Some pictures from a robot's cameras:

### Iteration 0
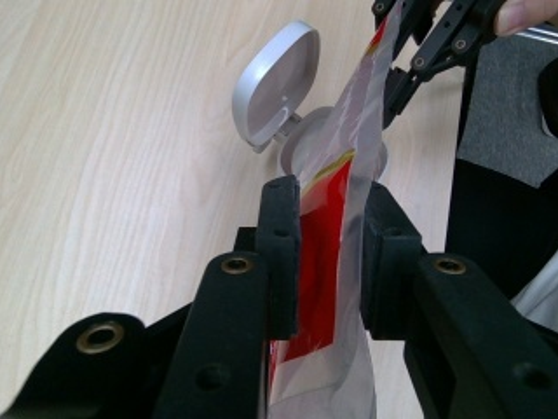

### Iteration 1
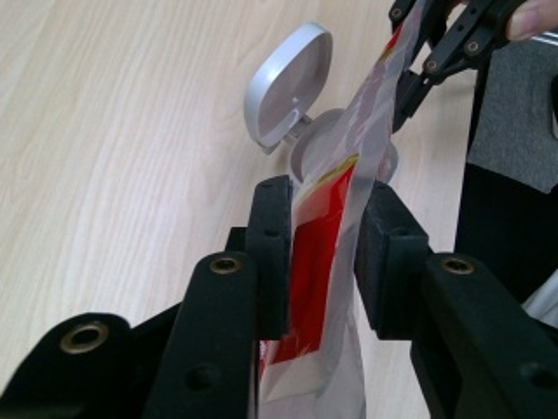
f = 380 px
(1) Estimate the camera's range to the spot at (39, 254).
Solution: It's about 0.363m away.
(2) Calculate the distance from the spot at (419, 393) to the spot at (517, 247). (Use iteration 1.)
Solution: About 0.223m apart.
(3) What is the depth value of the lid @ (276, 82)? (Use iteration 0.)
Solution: 0.228m from the camera.
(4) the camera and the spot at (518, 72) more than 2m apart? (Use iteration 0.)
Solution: No.
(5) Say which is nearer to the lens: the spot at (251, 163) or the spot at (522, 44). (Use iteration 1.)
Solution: Going with the spot at (251, 163).
